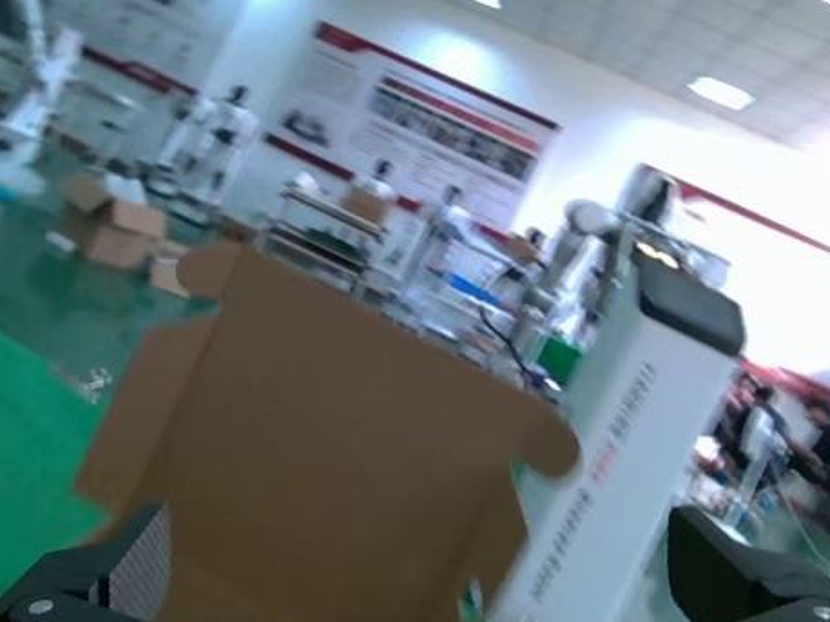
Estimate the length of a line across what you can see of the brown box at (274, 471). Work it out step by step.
Real size ≈ 28.8 cm
Opposite edges: (120, 388), (498, 592)
Apparent size = sqrt((498 - 120)^2 + (592 - 388)^2) = 430 px
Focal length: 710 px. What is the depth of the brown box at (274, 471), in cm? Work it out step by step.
Distance = focal length * real size / apparent size = 710 * 28.8 / 430 = 47.6 cm
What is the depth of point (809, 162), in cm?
622.4
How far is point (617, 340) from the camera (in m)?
1.676
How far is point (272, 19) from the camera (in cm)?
637.7
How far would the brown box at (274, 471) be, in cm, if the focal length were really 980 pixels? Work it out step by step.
Distance = focal length * real size / apparent size = 980 * 28.8 / 430 = 65.6 cm
